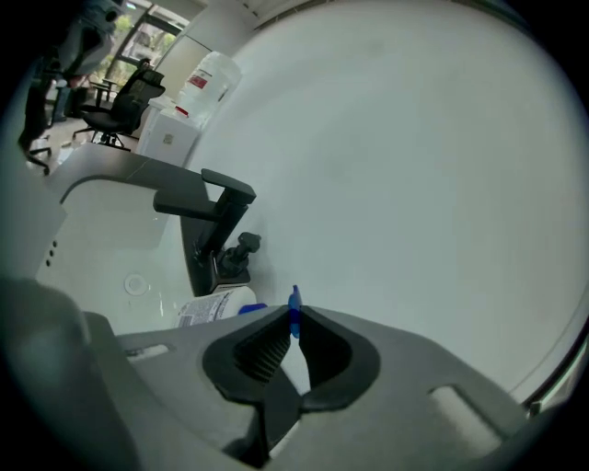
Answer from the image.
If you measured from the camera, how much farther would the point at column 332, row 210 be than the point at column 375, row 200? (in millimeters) 31mm
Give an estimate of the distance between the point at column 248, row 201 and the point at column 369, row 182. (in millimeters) 191mm
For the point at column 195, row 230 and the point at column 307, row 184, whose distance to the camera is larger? The point at column 195, row 230
